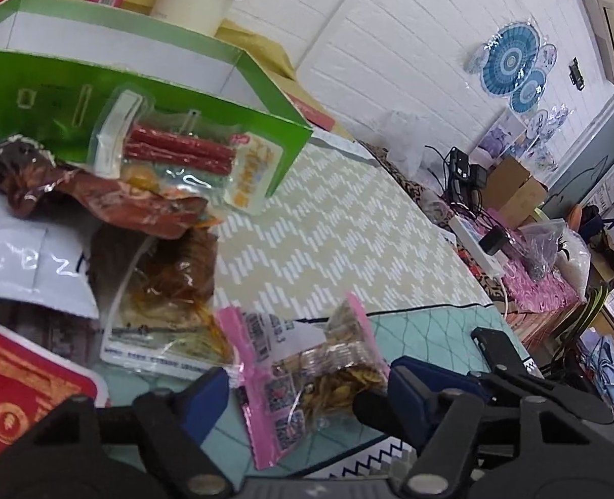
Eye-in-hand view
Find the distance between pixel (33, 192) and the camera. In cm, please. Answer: 12.4
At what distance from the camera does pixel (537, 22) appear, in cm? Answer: 96.6
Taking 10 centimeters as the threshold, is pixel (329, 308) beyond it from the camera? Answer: yes
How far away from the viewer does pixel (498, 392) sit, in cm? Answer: 17.9
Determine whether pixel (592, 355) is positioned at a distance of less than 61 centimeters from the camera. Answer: no
